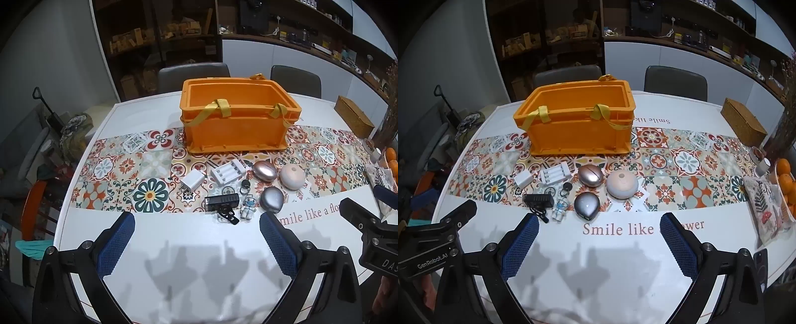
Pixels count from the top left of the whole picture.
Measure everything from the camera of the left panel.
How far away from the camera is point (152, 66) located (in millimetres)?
1067

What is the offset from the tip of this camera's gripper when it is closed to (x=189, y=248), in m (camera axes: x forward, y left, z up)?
(0.146, 0.016, -0.122)

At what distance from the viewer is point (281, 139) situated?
360 mm

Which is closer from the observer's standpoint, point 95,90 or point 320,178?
point 320,178

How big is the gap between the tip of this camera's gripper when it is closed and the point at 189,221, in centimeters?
19.5

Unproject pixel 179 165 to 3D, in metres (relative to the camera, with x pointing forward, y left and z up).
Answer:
(0.400, 0.046, 0.009)

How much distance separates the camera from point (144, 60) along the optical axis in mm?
1340

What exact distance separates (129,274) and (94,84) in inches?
69.04

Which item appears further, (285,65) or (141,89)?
(141,89)

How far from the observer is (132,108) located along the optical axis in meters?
0.630

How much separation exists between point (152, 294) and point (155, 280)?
3.5 centimetres

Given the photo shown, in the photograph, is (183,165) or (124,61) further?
(124,61)

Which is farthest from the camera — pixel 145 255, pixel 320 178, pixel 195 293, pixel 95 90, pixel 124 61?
pixel 95 90

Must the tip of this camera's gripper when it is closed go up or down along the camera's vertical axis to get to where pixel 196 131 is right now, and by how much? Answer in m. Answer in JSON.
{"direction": "up", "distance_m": 0.127}

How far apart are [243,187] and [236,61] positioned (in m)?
0.960

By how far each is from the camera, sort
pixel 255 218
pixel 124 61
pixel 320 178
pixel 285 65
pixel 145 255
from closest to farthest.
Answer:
pixel 145 255
pixel 255 218
pixel 320 178
pixel 285 65
pixel 124 61

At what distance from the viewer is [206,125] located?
34.2 centimetres

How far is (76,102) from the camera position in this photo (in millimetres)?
1262

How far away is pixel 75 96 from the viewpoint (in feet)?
3.954

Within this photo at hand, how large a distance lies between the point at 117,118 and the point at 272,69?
0.802m

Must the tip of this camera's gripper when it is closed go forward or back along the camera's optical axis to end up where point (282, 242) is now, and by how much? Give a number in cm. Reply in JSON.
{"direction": "back", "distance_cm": 5.7}

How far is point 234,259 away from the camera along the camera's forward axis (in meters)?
0.255

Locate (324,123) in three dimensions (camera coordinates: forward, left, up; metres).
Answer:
(0.482, -0.566, 0.204)

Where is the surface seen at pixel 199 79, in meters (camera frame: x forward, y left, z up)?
(0.411, -0.007, 0.276)

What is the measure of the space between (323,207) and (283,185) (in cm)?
13.3

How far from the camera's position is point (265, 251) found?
25.5 cm

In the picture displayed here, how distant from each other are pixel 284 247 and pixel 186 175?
29.4 centimetres
